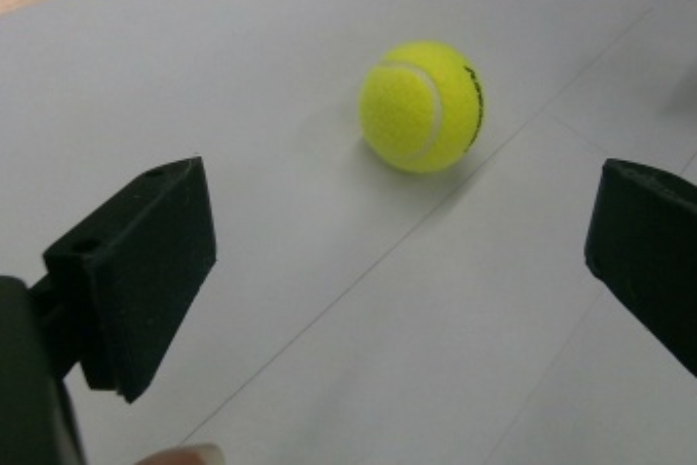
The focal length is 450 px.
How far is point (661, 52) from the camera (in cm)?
35.3
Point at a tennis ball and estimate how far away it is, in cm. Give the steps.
Location: (422, 101)
Edges: (421, 42), (421, 171)
Apparent size = 171 - 42 = 129 px
Physical size ≈ 6.3 cm
Depth = focal length × physical size / apparent size = 450 × 6.3 / 129 = 22.0 cm
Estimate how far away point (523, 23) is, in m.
0.354
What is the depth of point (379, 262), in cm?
22.1
